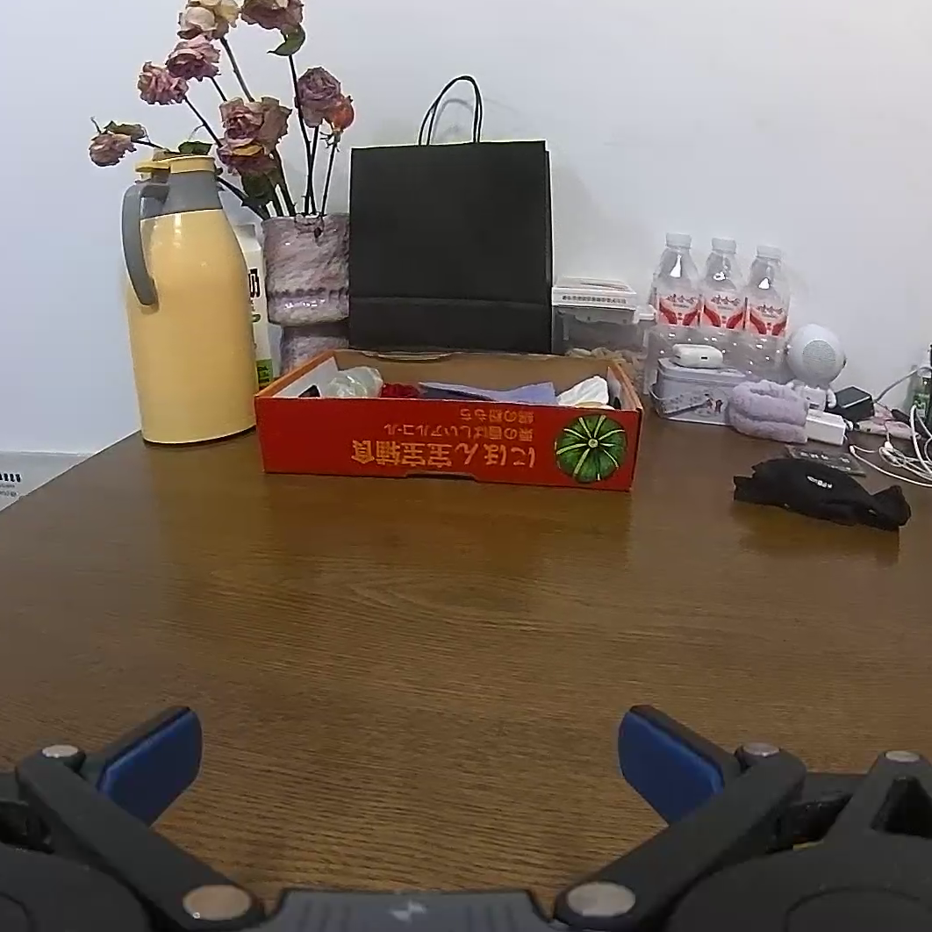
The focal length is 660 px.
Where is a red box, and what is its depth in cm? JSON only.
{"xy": [553, 446], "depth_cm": 50.0}
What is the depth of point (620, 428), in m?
0.482
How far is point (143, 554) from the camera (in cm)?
43.3
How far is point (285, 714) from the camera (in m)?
0.288
